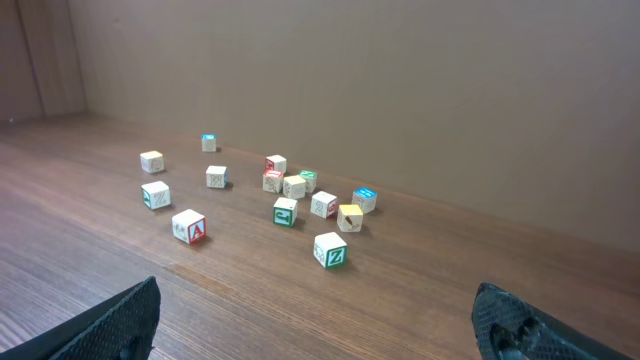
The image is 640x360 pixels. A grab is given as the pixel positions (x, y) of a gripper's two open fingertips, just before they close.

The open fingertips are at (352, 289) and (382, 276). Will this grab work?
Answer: No

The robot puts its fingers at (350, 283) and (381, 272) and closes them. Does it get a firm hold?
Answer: No

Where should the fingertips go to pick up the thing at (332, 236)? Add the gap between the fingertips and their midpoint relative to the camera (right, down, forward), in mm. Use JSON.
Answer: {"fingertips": [[305, 247], [346, 269]], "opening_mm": 64, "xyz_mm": [10, 99, 407]}

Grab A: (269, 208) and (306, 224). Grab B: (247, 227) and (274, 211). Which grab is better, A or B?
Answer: A

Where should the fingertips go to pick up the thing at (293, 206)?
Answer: [[268, 212], [303, 221]]

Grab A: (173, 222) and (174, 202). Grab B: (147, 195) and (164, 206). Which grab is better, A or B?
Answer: B

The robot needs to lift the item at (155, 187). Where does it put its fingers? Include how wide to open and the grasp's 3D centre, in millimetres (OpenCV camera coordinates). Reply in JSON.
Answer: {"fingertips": [[131, 204], [180, 197]], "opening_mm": 68, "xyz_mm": [-245, 34, 494]}

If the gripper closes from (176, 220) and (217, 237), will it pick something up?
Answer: Yes

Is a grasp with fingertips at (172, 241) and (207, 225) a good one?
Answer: Yes

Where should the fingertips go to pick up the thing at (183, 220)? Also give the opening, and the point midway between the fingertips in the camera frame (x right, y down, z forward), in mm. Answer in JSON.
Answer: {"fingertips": [[162, 243], [211, 222]], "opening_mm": 73, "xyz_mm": [-170, 71, 429]}

